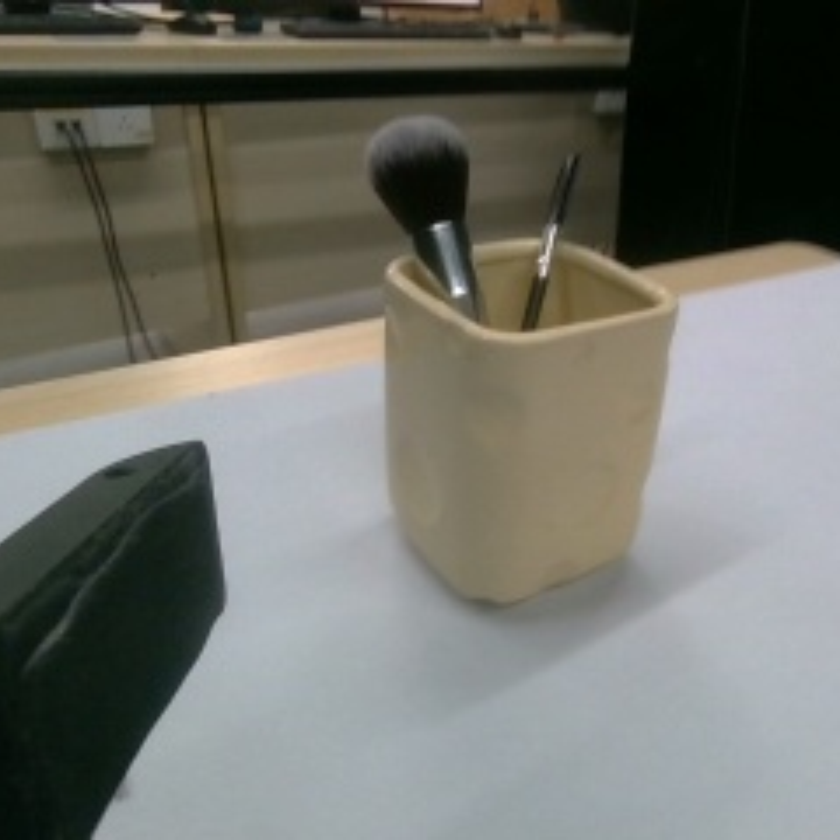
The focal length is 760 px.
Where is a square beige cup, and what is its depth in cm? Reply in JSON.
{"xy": [526, 411], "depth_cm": 22.7}
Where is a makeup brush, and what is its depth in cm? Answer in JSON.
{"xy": [418, 148], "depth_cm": 24.7}
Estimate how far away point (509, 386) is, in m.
0.222
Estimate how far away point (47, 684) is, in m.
0.061
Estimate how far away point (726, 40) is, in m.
1.349
